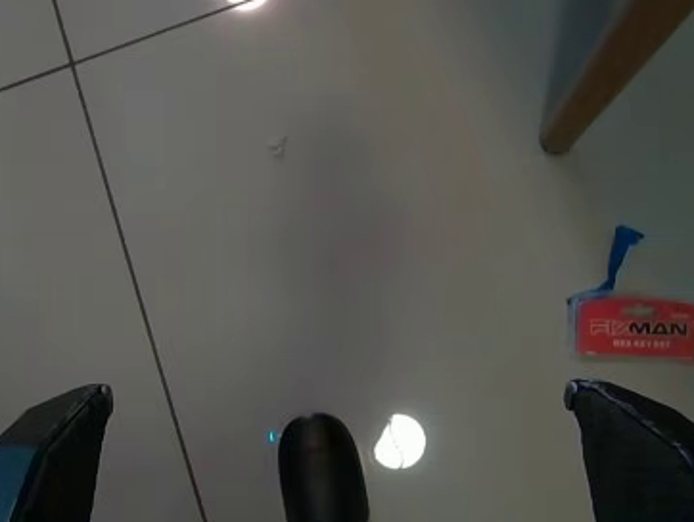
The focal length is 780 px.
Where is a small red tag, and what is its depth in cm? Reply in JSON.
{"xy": [616, 325], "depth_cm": 66.0}
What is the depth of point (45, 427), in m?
0.094
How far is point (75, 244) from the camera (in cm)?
72.1
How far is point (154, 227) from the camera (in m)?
0.713
